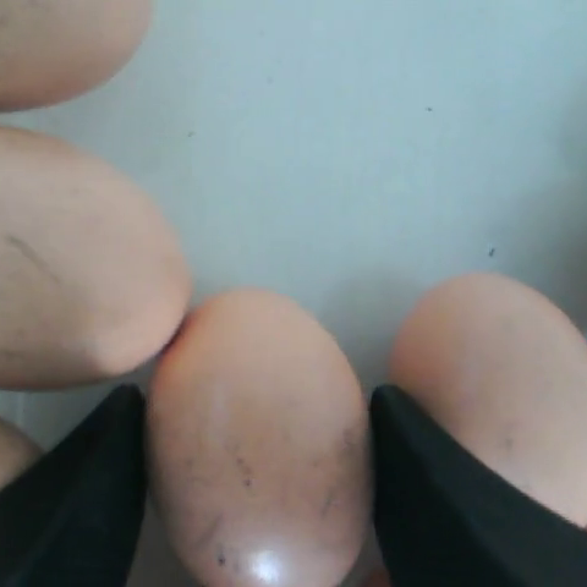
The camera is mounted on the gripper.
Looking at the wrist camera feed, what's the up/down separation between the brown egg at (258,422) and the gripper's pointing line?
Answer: 15 millimetres up.
